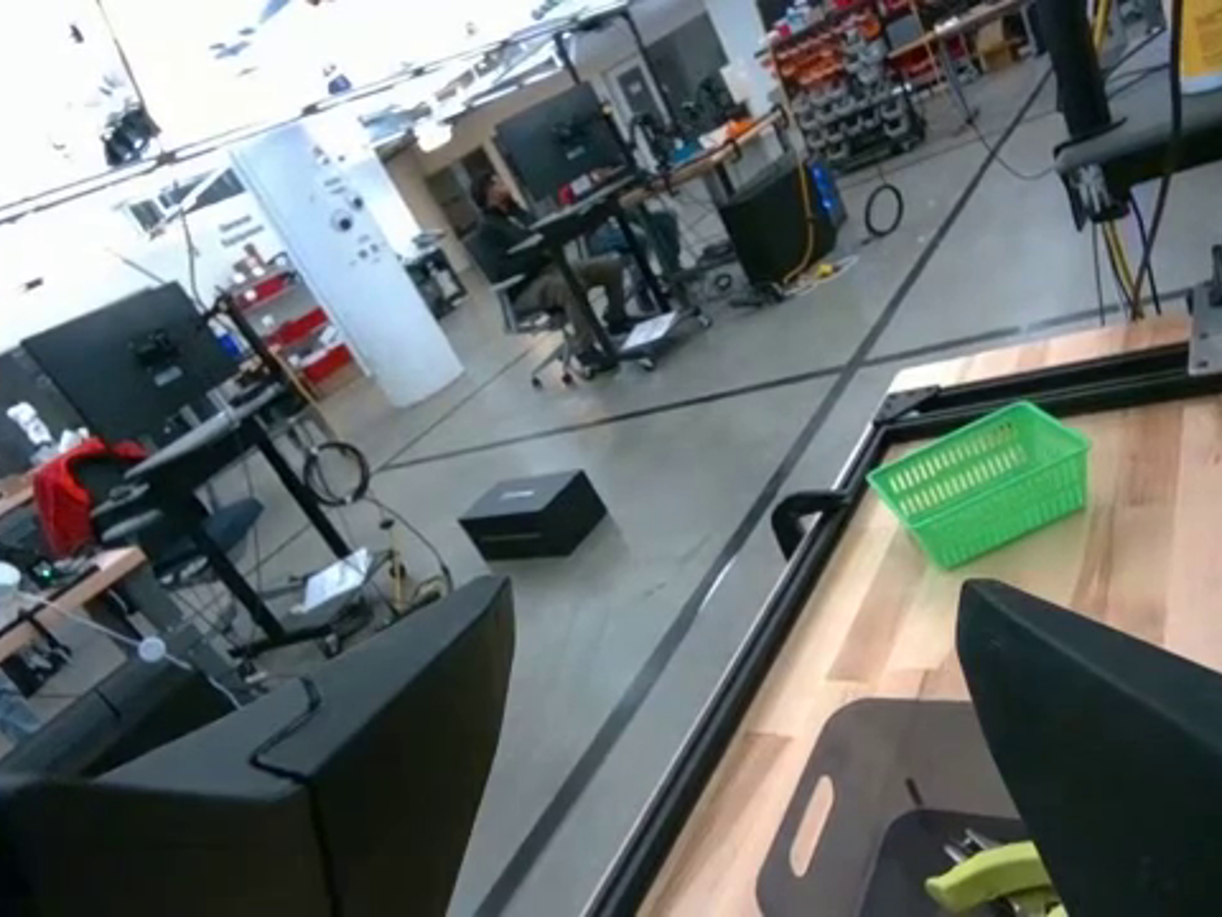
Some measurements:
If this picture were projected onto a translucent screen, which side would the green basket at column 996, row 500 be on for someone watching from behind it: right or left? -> Left.
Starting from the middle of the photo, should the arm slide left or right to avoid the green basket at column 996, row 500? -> Left.
